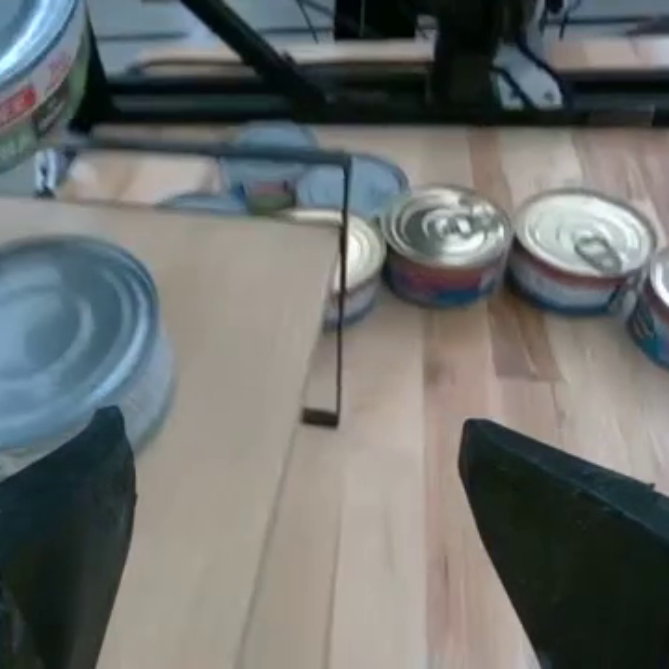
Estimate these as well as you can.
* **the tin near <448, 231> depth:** 40.0 centimetres
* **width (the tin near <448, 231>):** 7.7 centimetres
